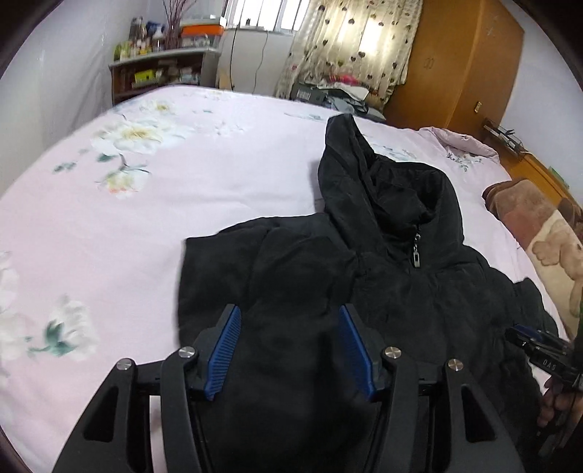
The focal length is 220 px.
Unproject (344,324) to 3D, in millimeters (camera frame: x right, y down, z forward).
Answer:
(28, 37, 101)

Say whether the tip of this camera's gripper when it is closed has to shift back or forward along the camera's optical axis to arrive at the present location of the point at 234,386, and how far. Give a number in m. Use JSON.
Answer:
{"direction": "back", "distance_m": 0.024}

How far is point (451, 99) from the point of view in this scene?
0.85m

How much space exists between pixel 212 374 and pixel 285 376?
0.208 ft

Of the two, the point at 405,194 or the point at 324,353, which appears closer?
the point at 324,353

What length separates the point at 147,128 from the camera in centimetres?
34.3

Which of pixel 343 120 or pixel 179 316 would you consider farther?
pixel 343 120

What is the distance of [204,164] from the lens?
0.30m

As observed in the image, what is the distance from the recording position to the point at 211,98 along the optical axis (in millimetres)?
613

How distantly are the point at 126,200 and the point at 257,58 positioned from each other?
175.0 centimetres

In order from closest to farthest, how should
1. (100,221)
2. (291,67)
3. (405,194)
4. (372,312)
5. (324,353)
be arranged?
(324,353) < (372,312) < (100,221) < (405,194) < (291,67)

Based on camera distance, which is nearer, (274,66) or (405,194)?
(405,194)

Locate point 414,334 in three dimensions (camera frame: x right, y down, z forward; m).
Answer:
(0.103, 0.070, 0.150)

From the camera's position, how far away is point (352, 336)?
8.7cm

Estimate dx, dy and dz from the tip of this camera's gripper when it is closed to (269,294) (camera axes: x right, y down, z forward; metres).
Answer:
(-0.012, -0.005, 0.012)

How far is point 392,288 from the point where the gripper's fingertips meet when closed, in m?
0.10

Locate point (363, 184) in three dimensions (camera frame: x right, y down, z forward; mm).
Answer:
(102, -86, 277)

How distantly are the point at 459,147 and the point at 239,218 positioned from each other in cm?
127.1

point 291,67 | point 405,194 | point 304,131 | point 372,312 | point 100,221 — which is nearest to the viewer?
point 372,312

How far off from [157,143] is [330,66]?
1.69 m

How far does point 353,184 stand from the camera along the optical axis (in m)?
0.26

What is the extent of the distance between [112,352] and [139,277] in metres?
0.07

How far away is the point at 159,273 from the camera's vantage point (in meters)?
0.18

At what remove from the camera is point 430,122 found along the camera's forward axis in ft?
3.58

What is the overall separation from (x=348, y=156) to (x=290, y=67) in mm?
1519

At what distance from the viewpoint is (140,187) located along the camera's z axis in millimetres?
234

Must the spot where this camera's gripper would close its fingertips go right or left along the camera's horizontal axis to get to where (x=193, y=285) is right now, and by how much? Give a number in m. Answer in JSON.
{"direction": "left", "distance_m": 0.064}
